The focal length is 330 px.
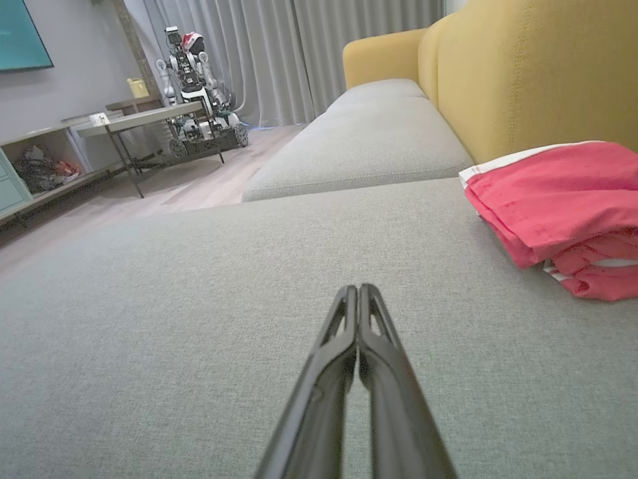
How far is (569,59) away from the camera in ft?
1.63

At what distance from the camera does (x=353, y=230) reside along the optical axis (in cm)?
38.5

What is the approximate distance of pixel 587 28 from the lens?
0.47 metres

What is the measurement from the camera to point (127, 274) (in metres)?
0.42

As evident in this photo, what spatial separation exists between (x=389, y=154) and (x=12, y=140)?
7.913 ft

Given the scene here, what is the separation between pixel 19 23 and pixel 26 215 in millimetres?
1323

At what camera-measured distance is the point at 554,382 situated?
0.19m

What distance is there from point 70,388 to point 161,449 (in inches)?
4.64

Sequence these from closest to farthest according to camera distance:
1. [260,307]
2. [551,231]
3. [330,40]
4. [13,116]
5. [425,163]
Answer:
[551,231]
[260,307]
[425,163]
[13,116]
[330,40]

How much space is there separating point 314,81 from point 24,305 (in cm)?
385.7

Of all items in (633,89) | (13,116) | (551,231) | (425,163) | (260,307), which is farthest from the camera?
(13,116)

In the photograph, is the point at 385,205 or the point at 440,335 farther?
the point at 385,205

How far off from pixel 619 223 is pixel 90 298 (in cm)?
50.4

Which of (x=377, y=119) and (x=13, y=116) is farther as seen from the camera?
(x=13, y=116)

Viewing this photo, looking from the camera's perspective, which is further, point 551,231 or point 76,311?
point 76,311

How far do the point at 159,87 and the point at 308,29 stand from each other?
1.65 m

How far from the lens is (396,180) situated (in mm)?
720

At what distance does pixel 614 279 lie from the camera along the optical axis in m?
0.23

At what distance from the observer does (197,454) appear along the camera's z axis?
222 mm

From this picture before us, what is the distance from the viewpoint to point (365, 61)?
8.841 ft

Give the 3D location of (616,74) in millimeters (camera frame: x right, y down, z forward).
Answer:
(491, -275, 487)

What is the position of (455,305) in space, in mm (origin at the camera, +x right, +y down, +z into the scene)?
(110, 53, 256)

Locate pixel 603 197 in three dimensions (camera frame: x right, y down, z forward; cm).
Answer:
(22.3, -3.3, 23.6)
